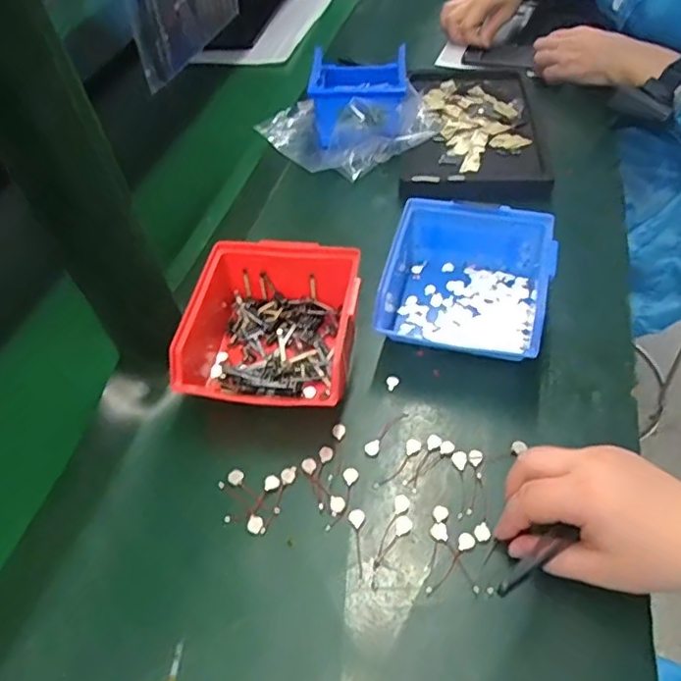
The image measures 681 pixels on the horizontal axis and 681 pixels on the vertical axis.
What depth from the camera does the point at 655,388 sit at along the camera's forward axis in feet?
3.999

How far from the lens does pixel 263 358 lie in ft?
1.516

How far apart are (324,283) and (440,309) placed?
10.2 centimetres

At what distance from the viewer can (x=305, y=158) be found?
0.654 metres

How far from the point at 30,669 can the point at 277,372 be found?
23.9 centimetres

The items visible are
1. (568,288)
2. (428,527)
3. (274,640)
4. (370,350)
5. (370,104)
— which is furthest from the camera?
(370,104)

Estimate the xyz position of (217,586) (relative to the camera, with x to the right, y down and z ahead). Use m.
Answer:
(-0.076, 0.151, 0.357)

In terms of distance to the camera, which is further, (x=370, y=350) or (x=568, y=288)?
(x=568, y=288)

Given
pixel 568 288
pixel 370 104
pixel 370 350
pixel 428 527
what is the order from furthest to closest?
pixel 370 104 > pixel 568 288 > pixel 370 350 > pixel 428 527

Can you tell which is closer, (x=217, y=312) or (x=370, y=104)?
(x=217, y=312)

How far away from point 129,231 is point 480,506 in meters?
0.294

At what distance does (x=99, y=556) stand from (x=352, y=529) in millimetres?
161

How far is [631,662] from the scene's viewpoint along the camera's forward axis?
0.310 meters

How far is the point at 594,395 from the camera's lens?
430 mm

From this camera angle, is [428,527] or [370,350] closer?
[428,527]

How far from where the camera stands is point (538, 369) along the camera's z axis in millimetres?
452

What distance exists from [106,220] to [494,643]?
34.4 cm

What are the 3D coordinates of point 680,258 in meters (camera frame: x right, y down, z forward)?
(0.455, -0.110, 0.776)

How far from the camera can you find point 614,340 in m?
0.464

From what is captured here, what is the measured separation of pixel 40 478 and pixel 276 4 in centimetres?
89.4

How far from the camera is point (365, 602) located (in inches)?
13.56

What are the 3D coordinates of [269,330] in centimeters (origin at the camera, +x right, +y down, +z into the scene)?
(-5.9, -0.8, 47.7)

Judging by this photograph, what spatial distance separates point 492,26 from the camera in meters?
0.848
